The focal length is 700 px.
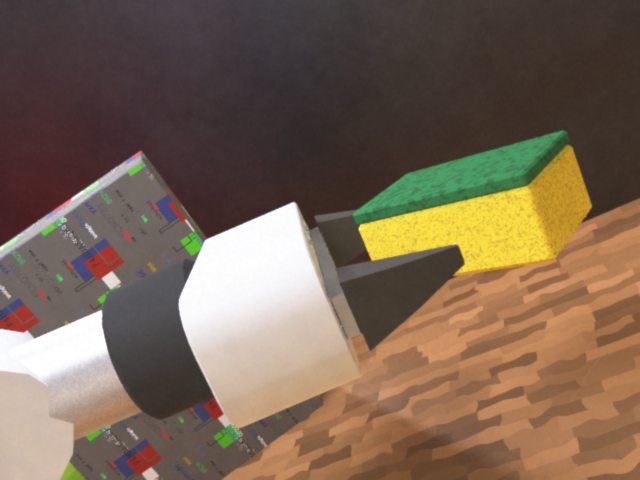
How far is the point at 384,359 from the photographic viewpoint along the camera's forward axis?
49.7 centimetres

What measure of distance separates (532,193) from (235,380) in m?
0.132

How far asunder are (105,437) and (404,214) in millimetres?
273

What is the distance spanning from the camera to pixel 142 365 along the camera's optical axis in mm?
287

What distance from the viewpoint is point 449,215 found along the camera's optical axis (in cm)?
29.1

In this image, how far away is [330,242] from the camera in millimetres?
366

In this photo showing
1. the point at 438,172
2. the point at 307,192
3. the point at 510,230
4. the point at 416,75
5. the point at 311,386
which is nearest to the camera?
the point at 311,386

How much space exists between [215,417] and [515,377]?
0.201m

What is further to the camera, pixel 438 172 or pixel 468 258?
pixel 438 172

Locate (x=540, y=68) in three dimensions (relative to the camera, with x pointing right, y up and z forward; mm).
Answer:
(213, 165, 670)

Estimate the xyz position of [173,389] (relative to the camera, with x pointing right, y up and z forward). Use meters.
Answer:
(-0.062, -0.063, 0.293)

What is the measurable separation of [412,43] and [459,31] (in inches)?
1.80

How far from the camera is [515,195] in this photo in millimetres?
270

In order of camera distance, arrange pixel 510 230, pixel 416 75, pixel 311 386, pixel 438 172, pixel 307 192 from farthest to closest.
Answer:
pixel 307 192 → pixel 416 75 → pixel 438 172 → pixel 510 230 → pixel 311 386

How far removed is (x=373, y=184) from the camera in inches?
29.68

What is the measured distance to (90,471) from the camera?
1.507 feet

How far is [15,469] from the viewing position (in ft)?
0.959

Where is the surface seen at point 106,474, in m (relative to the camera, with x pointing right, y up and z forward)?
(-0.142, -0.156, 0.463)

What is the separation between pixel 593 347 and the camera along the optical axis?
38.8cm

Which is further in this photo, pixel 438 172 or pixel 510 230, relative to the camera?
pixel 438 172

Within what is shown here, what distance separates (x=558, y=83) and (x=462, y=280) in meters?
0.265

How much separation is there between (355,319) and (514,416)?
6.68 inches

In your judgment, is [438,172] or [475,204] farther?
[438,172]
